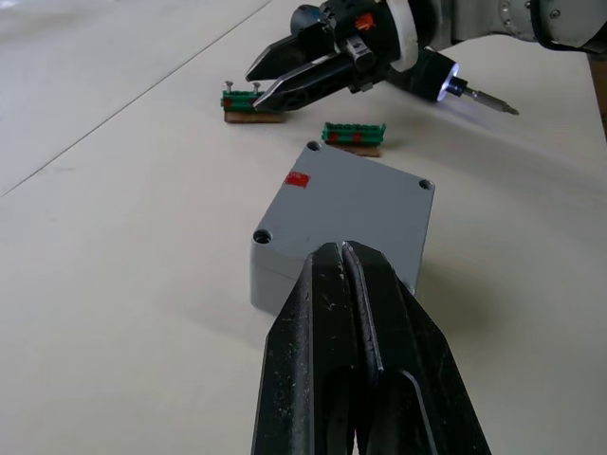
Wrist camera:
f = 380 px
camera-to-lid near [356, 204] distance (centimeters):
18
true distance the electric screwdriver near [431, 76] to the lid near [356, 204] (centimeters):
21
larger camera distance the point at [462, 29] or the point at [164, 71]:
point at [164, 71]
